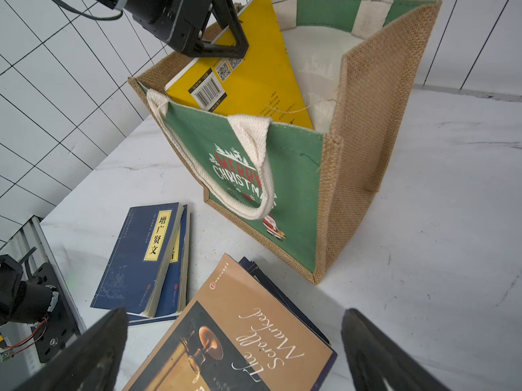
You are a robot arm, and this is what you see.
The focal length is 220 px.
- If a scanner read the photo column by column starting from the left, which would it reach first: the yellow book at (250, 86) or the navy book at (132, 281)?
= the navy book
- With the camera turning rightward, would whatever is at the centre of the current view leave the shot later or earlier than the navy book at (132, 281)?
= later
- Picture a shutter sliding up over the image from the bottom. Which gets covered first: the yellow book at (250, 86) or the navy book at (132, 281)?
= the navy book
- With y growing downward, would a filter keeping objects whose y is smaller than the y of the yellow book at (250, 86) keep the navy book at (132, 281)?
= no
